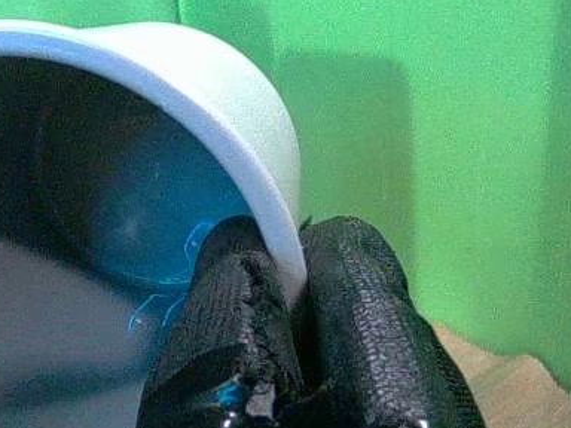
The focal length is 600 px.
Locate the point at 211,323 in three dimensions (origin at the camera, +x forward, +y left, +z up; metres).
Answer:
(0.067, 0.008, -0.012)

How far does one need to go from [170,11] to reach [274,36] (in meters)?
0.147

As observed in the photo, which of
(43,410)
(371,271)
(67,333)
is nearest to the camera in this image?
(371,271)

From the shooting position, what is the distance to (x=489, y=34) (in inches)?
11.55

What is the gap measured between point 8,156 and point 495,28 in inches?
9.17

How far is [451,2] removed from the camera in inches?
11.96

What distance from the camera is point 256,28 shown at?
439 millimetres

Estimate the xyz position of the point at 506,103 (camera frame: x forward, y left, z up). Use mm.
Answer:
(299, -106, 54)

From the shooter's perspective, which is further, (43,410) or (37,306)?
(37,306)

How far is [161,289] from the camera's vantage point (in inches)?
6.50

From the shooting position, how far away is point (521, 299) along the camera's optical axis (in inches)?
13.19

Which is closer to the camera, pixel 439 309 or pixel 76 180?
pixel 76 180

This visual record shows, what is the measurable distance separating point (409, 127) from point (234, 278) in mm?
296

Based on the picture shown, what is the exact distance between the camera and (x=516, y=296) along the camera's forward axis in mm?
336

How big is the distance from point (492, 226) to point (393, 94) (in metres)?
0.093

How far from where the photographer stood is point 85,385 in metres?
0.130

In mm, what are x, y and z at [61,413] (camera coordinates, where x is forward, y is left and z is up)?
(118, 45, -40)

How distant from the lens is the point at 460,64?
0.312 m

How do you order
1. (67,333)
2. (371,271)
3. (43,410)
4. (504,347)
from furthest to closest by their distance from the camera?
(504,347), (67,333), (43,410), (371,271)

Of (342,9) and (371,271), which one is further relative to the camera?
(342,9)

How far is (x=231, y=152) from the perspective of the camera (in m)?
0.078

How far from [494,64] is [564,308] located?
0.127 m

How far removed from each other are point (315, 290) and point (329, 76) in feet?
1.077
